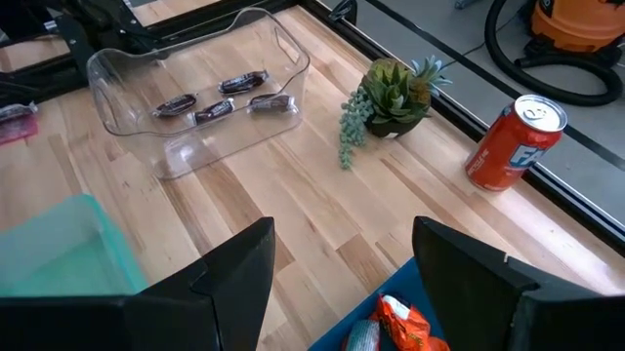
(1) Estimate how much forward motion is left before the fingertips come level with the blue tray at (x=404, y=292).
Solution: 0.192 metres
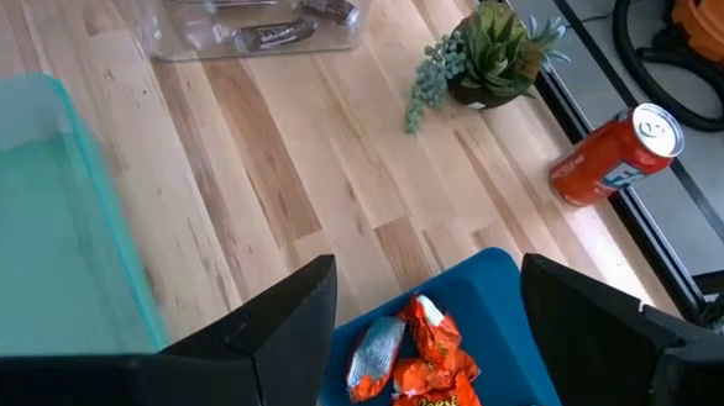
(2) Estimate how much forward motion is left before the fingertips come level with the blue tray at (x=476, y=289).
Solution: 0.242 metres
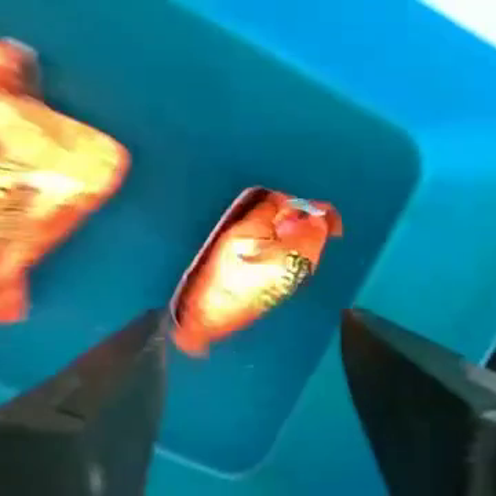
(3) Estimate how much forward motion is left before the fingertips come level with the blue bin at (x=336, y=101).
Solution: 0.088 metres
